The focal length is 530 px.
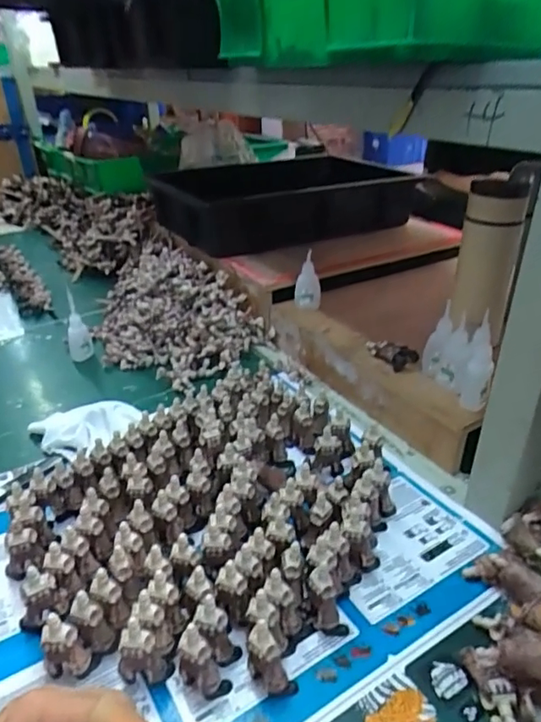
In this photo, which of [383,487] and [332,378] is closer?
[383,487]

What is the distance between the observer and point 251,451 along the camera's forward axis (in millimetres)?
523

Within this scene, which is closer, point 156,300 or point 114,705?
point 114,705

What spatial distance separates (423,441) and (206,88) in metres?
0.62

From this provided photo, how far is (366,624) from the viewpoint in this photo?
40.1 cm

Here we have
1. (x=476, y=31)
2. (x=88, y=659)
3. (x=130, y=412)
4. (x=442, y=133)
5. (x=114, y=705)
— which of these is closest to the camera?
(x=114, y=705)

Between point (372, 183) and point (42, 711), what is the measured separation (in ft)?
2.80

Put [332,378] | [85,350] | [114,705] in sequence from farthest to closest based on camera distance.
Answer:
[85,350], [332,378], [114,705]

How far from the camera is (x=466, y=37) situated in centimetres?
40.6

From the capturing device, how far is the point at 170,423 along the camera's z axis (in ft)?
1.81

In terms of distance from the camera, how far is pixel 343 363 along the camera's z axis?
0.64 metres

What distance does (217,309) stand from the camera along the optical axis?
0.79 metres

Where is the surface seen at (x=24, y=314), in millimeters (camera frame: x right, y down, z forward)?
(-424, -79, 911)

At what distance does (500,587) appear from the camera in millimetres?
422

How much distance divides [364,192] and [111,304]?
47.8 centimetres

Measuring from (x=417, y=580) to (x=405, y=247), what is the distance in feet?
2.00

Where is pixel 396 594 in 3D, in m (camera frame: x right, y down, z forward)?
(0.100, 0.186, 0.421)

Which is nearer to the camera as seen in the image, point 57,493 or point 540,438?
point 540,438

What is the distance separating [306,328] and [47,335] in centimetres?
42.5

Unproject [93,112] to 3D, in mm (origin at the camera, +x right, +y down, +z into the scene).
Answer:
(-533, -749, 1591)

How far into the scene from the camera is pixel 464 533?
18.65 inches

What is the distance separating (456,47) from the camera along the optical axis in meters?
0.41

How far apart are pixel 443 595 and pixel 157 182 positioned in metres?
0.84
